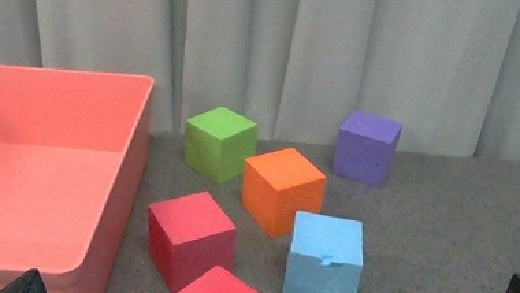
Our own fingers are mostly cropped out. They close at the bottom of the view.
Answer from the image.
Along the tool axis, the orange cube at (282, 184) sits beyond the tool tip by 38 cm.
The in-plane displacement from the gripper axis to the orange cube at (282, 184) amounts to 5 cm to the right and 19 cm down.
